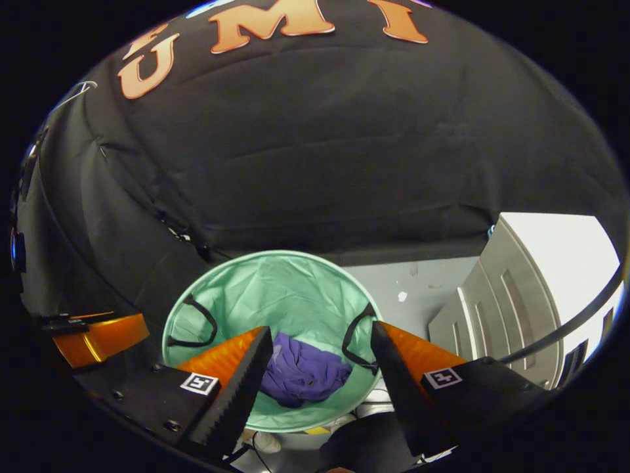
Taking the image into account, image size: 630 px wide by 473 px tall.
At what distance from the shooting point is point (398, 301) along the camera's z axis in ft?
2.729

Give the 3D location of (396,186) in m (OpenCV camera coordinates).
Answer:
(0.297, -0.208, 0.713)

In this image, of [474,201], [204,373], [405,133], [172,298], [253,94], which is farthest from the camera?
[172,298]

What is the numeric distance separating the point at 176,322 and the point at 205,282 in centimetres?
11.3

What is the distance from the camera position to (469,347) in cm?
29.9

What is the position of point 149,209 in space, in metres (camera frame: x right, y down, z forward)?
(-0.732, -0.142, 0.710)

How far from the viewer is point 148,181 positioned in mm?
658

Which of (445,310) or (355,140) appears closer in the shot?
(445,310)

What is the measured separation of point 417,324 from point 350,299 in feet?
1.814

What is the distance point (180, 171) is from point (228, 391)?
0.845 metres

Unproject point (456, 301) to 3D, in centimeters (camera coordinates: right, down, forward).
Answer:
(36.9, 19.0, 43.3)

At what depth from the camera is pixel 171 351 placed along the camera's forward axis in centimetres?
24.6

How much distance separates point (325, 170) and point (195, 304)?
59.1cm

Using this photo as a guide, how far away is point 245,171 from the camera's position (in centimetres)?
67.9

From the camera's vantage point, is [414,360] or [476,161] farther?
[476,161]

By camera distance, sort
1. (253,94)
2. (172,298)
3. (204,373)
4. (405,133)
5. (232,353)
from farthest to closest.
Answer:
(172,298) → (405,133) → (253,94) → (232,353) → (204,373)

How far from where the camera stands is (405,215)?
0.805m

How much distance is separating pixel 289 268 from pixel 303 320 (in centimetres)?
19.5

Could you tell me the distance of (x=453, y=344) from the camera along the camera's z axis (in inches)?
15.48

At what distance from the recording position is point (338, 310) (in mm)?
427

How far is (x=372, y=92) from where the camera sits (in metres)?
0.477

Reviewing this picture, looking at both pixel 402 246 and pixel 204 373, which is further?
pixel 402 246

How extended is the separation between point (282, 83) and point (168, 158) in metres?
0.513
